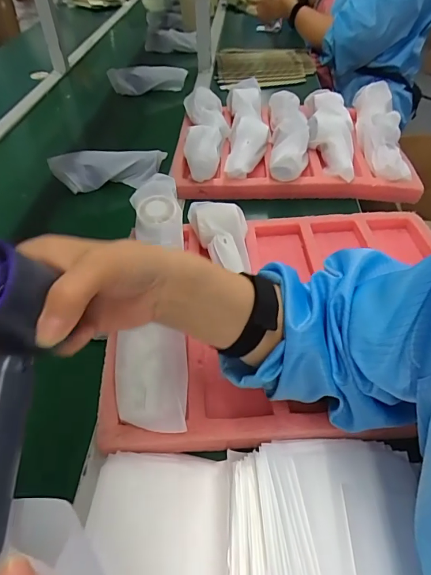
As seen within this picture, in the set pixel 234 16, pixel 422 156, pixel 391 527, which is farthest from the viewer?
pixel 234 16

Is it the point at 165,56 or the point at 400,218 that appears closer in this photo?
the point at 400,218

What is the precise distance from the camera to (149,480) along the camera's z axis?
14.07 inches

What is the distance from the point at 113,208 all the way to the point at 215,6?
126.5 cm

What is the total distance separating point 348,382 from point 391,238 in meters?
0.328

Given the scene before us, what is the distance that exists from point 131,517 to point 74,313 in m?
0.203

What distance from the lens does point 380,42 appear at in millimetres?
1112

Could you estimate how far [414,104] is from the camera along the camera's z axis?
130.6cm

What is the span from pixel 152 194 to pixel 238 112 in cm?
33.4

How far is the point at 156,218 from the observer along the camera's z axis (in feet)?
1.748

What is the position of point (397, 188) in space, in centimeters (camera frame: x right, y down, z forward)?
(30.1, -16.4, 66.7)

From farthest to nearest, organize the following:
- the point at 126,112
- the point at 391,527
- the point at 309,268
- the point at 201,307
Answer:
the point at 126,112 → the point at 309,268 → the point at 391,527 → the point at 201,307

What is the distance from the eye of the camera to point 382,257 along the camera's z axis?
40.2 centimetres

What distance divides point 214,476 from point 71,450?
0.470 ft

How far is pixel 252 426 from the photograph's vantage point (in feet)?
1.243

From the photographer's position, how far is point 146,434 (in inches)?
14.68

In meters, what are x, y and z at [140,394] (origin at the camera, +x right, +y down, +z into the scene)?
(-0.072, 0.103, 0.389)

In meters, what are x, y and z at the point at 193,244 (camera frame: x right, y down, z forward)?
(-0.031, -0.061, 0.571)

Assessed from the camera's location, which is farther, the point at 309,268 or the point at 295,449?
the point at 309,268

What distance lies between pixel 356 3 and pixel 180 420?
1174 mm

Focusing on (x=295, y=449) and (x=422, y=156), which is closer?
(x=295, y=449)

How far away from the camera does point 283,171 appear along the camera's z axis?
0.658 m

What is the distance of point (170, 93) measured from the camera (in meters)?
1.075
